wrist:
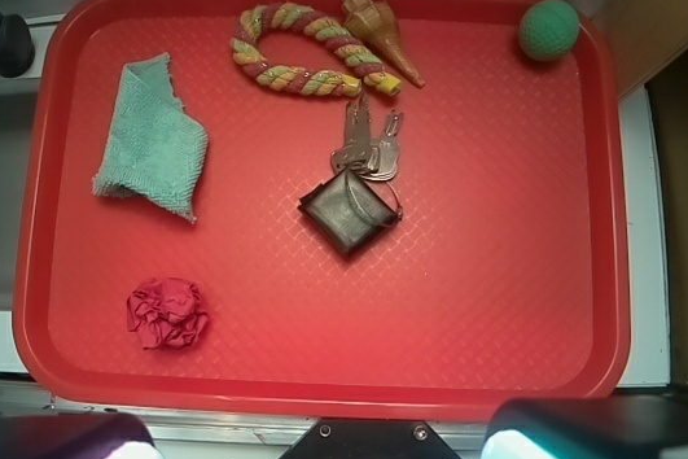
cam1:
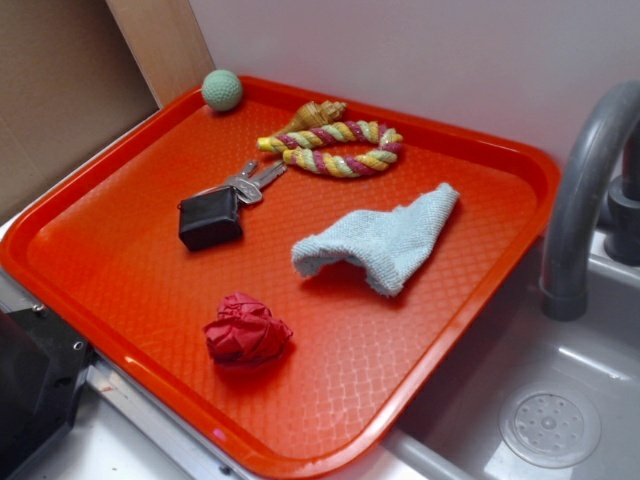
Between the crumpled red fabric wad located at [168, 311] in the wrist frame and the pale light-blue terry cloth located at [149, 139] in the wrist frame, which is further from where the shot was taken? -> The pale light-blue terry cloth
